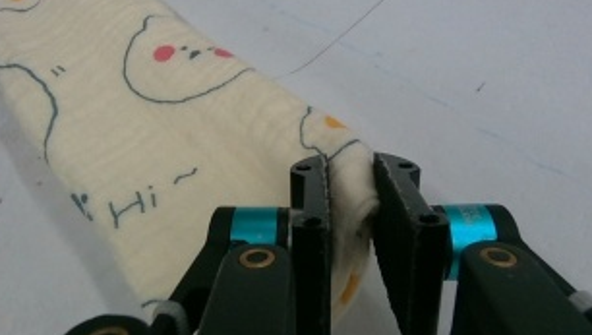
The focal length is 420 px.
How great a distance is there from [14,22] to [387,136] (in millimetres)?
159

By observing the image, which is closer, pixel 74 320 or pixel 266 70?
pixel 74 320

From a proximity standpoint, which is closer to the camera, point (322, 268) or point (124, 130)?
point (322, 268)

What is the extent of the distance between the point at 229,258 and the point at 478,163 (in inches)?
3.54

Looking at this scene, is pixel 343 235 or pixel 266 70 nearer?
pixel 343 235

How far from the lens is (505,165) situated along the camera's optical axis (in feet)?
0.404

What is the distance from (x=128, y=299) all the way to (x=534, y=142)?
0.134 m

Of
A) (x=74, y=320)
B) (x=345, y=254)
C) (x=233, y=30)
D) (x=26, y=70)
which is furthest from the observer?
(x=233, y=30)

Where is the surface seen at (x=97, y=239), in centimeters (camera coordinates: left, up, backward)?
(6.8, -2.5, -14.5)

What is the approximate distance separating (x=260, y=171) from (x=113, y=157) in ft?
0.146

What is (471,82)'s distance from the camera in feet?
0.458

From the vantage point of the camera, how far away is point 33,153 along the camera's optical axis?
172mm

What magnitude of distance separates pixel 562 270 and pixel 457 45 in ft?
0.269

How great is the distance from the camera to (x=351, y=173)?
0.097 meters

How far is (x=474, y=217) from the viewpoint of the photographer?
3.01 inches

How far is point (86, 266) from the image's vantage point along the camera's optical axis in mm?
142

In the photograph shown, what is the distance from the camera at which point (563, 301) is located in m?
0.056

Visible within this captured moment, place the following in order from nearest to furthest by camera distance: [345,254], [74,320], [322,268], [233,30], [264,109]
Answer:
1. [322,268]
2. [345,254]
3. [264,109]
4. [74,320]
5. [233,30]

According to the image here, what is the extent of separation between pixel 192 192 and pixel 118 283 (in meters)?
0.053

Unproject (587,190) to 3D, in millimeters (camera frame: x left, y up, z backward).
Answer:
(-81, -6, -114)

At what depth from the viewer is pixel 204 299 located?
0.071m

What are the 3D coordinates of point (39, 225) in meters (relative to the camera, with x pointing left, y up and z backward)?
(0.093, -0.021, -0.154)

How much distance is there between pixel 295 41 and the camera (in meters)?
0.167
